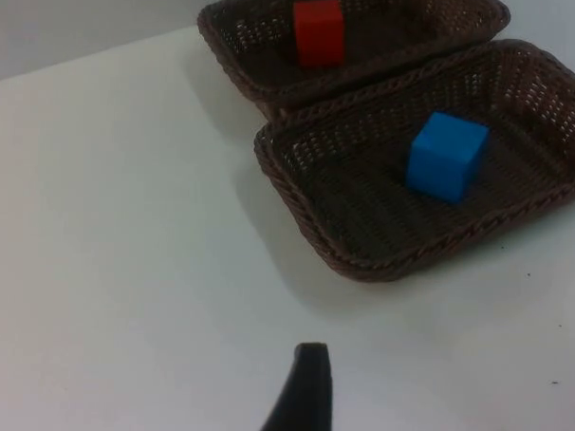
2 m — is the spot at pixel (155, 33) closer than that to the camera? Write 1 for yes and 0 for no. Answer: 1
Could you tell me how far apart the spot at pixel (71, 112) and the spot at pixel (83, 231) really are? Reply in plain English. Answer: I get 0.180 m.
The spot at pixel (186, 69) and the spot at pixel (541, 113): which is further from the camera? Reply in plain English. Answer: The spot at pixel (186, 69).
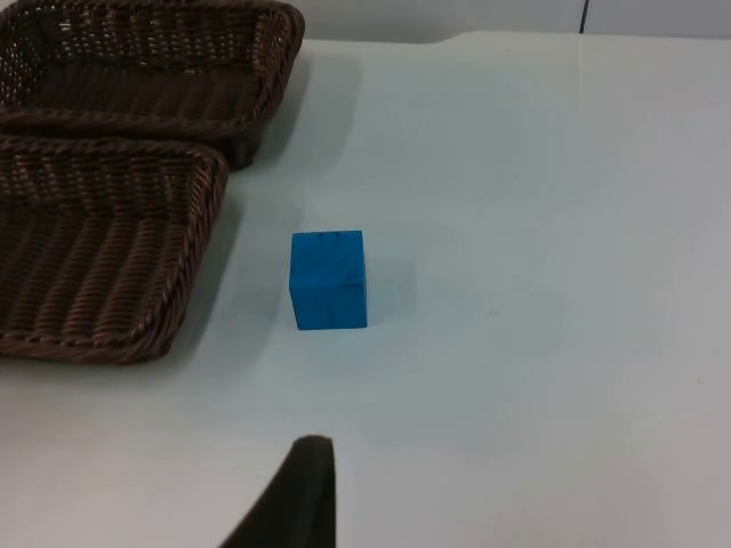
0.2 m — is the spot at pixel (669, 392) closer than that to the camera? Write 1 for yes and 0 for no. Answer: 0
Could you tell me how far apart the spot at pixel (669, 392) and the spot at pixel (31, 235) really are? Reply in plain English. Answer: I get 0.473 m.
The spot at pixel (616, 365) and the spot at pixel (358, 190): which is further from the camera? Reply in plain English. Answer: The spot at pixel (358, 190).
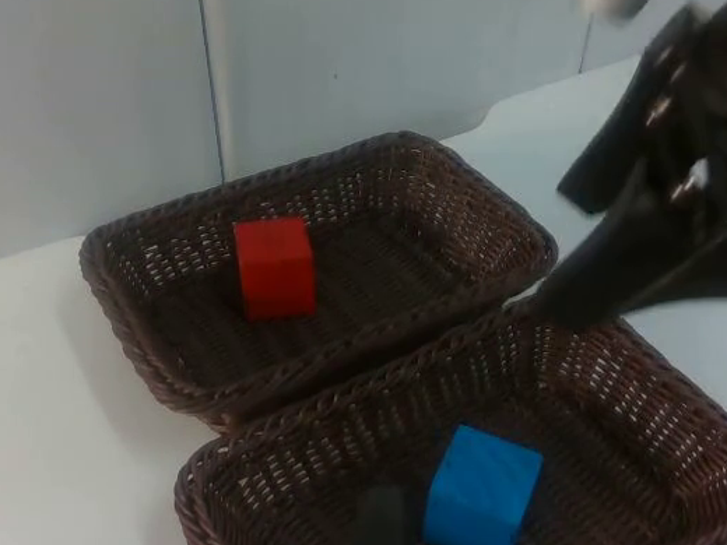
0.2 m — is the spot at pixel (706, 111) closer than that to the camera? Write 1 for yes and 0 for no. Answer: 0
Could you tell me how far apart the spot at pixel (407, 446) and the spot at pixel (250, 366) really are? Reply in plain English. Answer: I get 0.120 m.
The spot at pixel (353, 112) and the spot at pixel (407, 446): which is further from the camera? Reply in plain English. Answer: The spot at pixel (353, 112).
